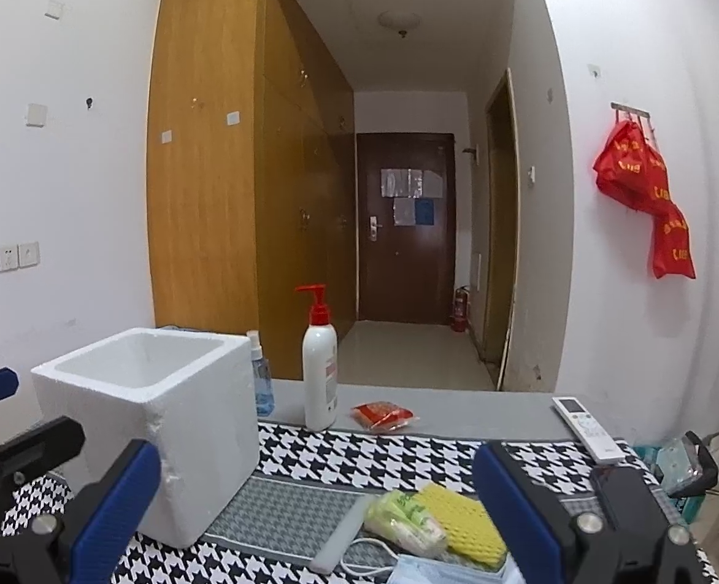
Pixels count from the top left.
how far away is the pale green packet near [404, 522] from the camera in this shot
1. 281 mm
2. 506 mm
1

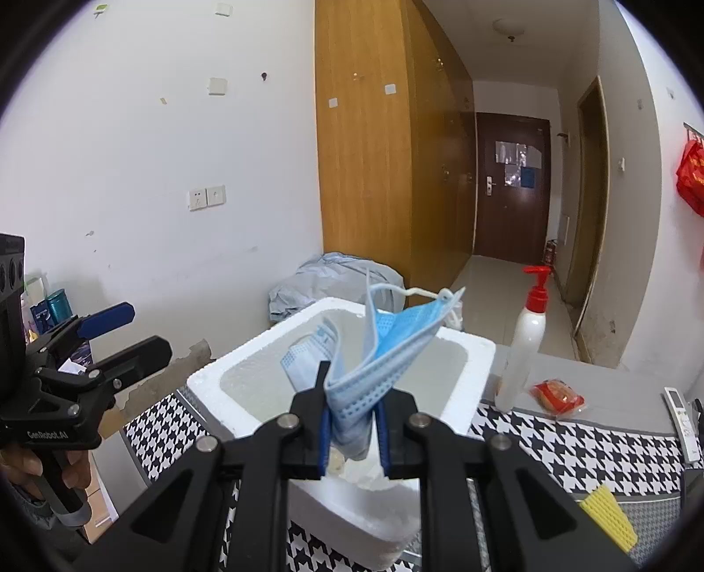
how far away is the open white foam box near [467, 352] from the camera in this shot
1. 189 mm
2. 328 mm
1

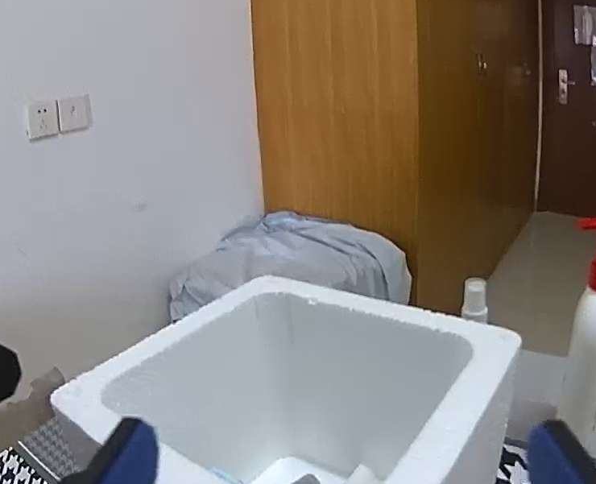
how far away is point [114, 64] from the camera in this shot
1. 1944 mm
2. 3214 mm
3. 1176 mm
3

